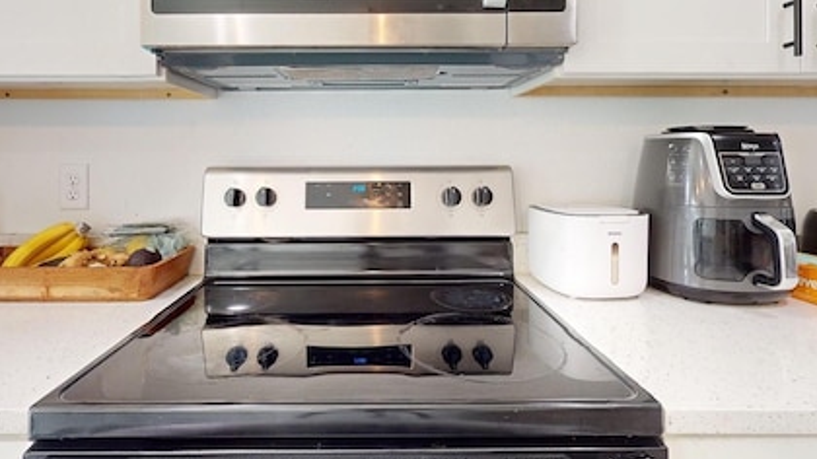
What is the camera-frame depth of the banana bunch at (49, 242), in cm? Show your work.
Edges: (3, 264), (86, 232)
Real size across the line of sight ≈ 19.5 cm
Size in pixels = √((86 − 3)² + (264 − 232)²) = 89 px
Focal length ≈ 600 px
Depth = focal length × real size ÷ size in pixels = 600 × 19.5 ÷ 89 = 131.5 cm
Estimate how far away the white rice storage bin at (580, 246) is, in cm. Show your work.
Edges: (526, 252), (648, 252)
Real size across the line of sight ≈ 23.8 cm
Size in pixels = 648 − 526 = 122 px
Depth = focal length × real size ÷ size in pixels = 600 × 23.8 ÷ 122 = 117.0 cm
